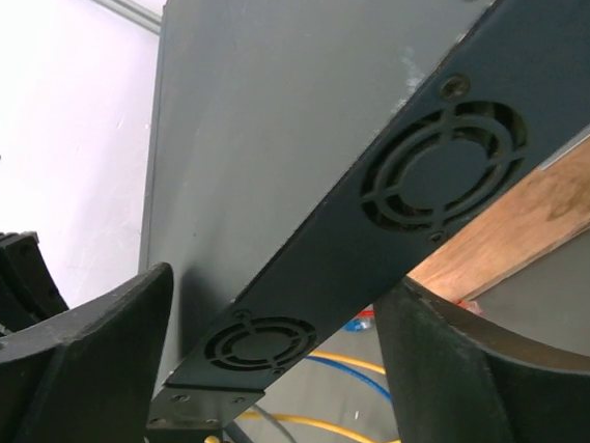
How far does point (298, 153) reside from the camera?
0.101m

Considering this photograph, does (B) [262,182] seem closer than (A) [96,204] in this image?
Yes

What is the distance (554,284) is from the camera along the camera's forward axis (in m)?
0.333

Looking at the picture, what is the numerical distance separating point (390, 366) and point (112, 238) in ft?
2.844

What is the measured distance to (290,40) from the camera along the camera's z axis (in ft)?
0.405

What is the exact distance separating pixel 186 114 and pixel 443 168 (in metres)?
0.169

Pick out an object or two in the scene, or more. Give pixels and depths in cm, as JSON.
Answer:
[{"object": "brown wooden board", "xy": [531, 212], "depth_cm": 35.3}]

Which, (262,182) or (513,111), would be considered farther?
(262,182)

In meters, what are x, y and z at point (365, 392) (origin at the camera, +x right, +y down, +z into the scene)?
(0.078, 0.189, 0.452)

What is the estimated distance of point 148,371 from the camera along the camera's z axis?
11.9 centimetres

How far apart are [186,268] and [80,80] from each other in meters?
0.835

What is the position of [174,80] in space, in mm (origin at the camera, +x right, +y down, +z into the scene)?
(-84, -98, 278)

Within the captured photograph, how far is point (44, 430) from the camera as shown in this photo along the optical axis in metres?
0.066

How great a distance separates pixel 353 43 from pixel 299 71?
0.024 meters

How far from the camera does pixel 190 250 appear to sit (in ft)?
0.502

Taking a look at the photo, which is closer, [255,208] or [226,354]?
[255,208]

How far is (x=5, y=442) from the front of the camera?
0.060 m

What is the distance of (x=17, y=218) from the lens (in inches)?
30.57
